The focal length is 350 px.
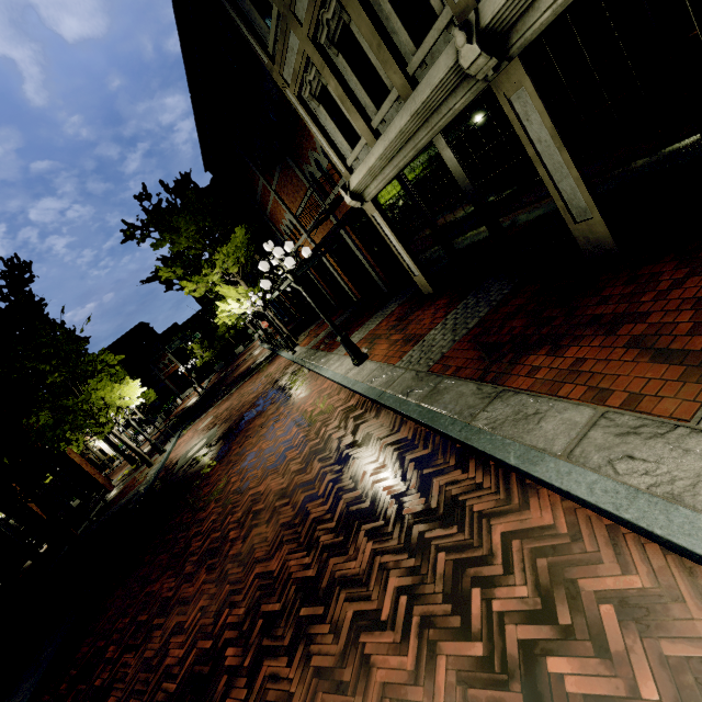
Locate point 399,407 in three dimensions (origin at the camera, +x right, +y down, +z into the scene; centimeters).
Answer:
(78, 91, 564)

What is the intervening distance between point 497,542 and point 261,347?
34614 millimetres

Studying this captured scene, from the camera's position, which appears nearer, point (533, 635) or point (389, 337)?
point (533, 635)

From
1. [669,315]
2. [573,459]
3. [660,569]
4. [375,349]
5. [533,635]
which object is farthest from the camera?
[375,349]

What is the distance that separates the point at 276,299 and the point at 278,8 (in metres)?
33.0

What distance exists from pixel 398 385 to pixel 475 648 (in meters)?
4.20

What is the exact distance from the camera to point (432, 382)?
563 centimetres

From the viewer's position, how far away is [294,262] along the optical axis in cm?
765

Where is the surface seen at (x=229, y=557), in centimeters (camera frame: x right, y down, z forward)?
(-195, 333, 565)

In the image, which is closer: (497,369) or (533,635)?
(533,635)

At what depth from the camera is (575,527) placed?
265 centimetres

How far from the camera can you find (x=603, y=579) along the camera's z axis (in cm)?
228

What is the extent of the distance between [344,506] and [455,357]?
2.94 meters

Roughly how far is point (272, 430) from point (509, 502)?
7.58m

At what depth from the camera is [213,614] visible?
186 inches

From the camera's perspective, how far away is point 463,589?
2816mm

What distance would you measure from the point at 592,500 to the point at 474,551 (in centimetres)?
105

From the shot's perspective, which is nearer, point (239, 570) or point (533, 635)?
point (533, 635)

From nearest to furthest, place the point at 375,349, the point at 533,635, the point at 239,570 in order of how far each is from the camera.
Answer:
the point at 533,635 → the point at 239,570 → the point at 375,349

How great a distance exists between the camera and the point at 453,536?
327 centimetres

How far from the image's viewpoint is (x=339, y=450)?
6.18m

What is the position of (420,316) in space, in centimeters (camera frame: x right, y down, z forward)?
(177, -88, 891)

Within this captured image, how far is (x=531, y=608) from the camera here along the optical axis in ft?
7.91
